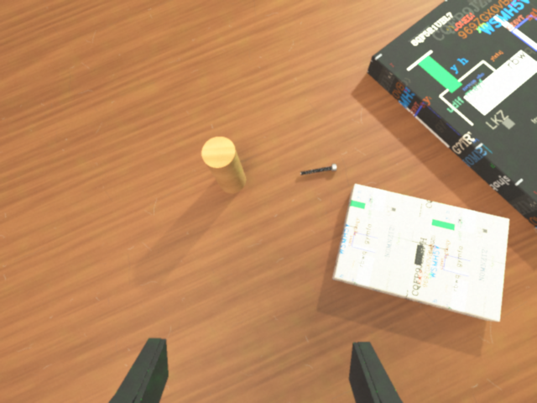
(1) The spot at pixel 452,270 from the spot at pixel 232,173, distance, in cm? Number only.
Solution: 17.9
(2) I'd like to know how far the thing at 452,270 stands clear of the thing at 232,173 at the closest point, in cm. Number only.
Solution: 9.0
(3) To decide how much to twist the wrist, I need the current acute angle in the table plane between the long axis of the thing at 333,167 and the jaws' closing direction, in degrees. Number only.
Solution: 10
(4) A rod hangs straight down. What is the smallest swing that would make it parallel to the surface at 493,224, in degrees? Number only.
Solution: 90
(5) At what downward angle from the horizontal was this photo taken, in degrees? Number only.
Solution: 73
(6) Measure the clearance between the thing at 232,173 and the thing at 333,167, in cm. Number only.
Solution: 4.8
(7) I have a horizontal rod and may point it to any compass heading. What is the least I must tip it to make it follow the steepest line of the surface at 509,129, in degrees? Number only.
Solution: 0
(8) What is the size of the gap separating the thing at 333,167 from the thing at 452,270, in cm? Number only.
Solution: 2.0
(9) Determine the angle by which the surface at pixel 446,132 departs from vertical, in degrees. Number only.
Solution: 0
